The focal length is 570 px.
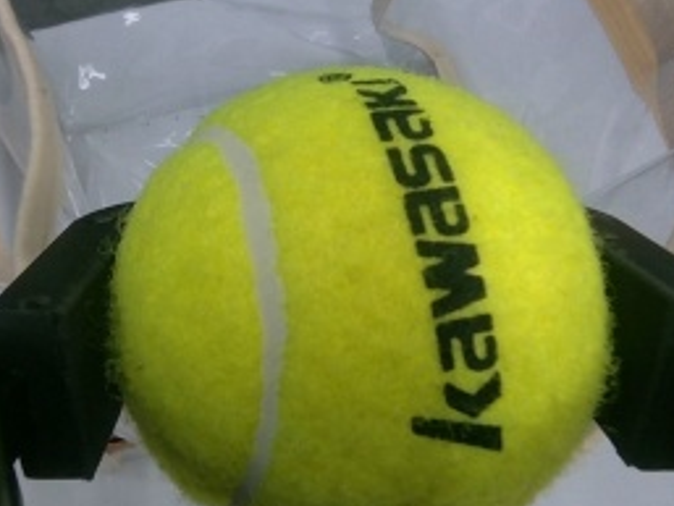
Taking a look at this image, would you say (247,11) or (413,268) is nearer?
(413,268)

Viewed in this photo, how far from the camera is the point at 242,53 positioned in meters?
0.37

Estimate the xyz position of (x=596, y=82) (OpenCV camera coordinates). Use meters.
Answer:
(0.165, -0.109, 0.374)

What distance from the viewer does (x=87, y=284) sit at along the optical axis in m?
0.07

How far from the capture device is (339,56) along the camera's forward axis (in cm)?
36.8

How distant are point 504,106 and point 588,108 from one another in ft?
0.18

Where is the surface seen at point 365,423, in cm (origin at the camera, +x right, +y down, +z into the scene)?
(0.3, 1.8, 6.1)

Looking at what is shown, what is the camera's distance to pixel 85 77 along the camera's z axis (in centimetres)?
36.1

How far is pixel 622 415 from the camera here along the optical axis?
0.08 m

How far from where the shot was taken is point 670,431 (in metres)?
0.08

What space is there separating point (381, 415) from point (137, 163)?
1.037 ft

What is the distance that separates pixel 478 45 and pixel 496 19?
2.6 centimetres

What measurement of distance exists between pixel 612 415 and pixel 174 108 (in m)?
0.32

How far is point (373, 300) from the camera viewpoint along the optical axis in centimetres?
6.1

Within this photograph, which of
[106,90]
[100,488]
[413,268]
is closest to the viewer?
[413,268]

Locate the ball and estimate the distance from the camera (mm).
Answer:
(360, 310), 61 mm

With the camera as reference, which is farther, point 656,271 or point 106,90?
point 106,90

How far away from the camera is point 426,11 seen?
1.251 ft
